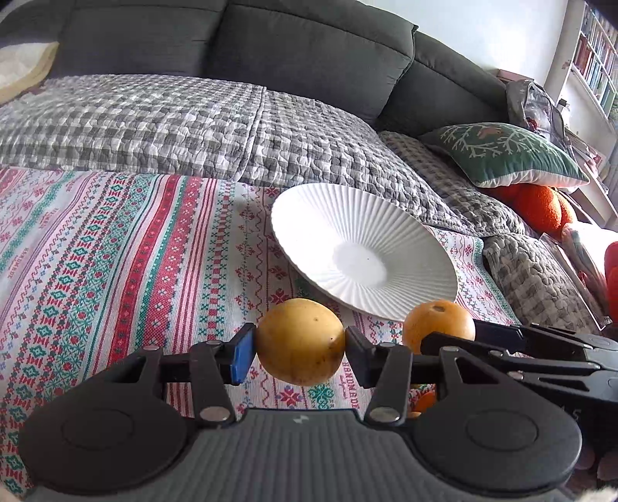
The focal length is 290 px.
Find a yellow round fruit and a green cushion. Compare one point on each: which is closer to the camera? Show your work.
Yellow round fruit: at (300, 341), depth ≈ 12.9 cm
Green cushion: at (502, 153), depth ≈ 46.7 cm
Depths: 12.9 < 46.7
Closer to the camera: yellow round fruit
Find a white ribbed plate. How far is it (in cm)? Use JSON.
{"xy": [331, 220], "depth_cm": 33.2}
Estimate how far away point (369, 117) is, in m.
0.784
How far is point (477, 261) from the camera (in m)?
0.402
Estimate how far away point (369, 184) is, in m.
0.400
